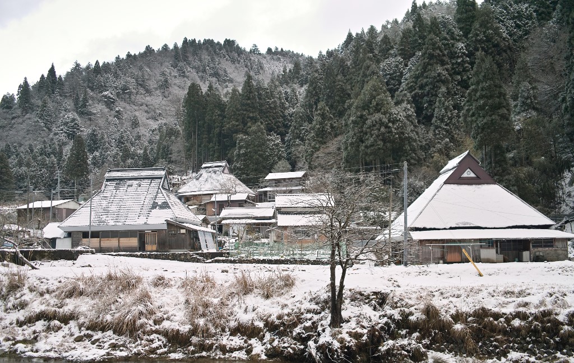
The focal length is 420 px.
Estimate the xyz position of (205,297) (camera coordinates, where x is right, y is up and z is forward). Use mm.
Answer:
(-2848, -4061, 14758)

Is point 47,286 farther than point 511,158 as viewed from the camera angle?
No

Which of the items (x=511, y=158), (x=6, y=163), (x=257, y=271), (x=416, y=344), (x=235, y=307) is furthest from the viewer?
(x=6, y=163)

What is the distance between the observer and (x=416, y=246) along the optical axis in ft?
74.4

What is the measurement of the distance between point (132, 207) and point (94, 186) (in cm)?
3890

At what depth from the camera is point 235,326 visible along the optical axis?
13945 mm

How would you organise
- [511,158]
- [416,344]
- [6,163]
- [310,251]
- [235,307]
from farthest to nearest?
[6,163] > [511,158] > [310,251] > [235,307] > [416,344]

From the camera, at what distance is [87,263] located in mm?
19750

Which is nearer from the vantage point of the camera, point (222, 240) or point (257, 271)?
point (257, 271)

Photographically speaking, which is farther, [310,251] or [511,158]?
[511,158]

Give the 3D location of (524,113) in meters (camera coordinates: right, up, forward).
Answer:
(20.92, 5.95, 37.25)

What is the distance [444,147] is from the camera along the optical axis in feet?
133

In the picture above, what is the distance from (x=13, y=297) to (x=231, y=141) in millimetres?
46931

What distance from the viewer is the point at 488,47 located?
4728 cm

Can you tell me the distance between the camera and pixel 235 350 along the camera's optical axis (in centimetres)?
1325

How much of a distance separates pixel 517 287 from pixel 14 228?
31.1m

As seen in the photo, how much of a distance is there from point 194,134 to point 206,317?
175 feet

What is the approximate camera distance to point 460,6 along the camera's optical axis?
169 feet

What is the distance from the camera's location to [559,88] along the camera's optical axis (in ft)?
119

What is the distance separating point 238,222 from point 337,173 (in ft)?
34.9

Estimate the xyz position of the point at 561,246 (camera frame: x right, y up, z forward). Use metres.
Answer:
(14.79, -3.52, 22.78)

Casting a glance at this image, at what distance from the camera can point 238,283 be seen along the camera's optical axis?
1555 centimetres

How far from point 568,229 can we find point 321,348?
26.4m
